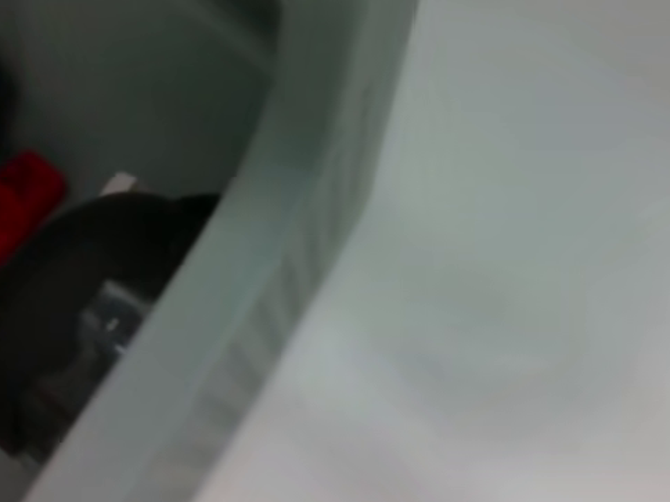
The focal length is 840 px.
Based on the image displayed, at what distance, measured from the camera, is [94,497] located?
10.7cm

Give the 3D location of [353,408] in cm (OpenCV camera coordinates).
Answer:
(0.6, 4.9, 25.9)

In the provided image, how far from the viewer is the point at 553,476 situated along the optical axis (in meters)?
0.257

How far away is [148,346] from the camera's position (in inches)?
4.34

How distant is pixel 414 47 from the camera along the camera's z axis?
0.286 metres

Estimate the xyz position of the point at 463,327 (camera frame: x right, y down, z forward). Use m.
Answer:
(0.040, 0.024, 0.266)

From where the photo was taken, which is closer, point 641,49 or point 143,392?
point 143,392

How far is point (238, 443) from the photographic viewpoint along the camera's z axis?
256 mm

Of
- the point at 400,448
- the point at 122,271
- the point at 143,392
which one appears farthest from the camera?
the point at 400,448

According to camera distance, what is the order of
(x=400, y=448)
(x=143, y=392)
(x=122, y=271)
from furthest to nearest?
1. (x=400, y=448)
2. (x=122, y=271)
3. (x=143, y=392)

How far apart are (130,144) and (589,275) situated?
15.3 centimetres

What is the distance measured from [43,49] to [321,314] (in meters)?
0.126

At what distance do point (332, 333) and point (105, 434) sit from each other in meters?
0.158

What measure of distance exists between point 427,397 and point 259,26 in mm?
127

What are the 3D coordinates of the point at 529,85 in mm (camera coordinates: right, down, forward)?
(66, -56, 284)

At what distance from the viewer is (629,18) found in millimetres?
290

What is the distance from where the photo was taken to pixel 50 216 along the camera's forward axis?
0.878 ft

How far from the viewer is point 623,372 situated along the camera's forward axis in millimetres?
264

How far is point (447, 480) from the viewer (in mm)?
256

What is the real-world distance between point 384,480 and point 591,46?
0.527 ft

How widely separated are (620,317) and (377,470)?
9.1 centimetres

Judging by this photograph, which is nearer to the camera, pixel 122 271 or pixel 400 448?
pixel 122 271

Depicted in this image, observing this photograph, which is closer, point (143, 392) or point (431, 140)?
point (143, 392)
